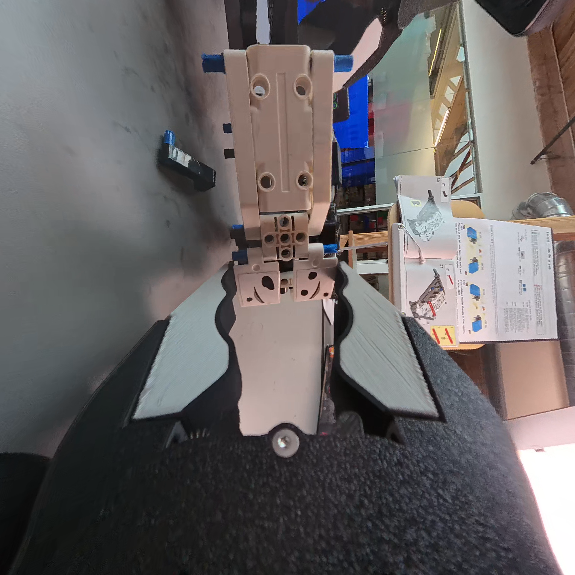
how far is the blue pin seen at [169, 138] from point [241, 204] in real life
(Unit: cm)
5.8 cm.
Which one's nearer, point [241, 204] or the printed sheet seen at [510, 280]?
Point [241, 204].
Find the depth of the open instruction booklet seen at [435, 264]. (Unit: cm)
53.6 cm.
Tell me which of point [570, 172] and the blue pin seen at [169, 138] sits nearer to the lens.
The blue pin seen at [169, 138].
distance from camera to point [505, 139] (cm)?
349.3 cm.
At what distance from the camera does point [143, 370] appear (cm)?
7.2 cm.
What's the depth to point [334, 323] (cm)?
65.1 cm.
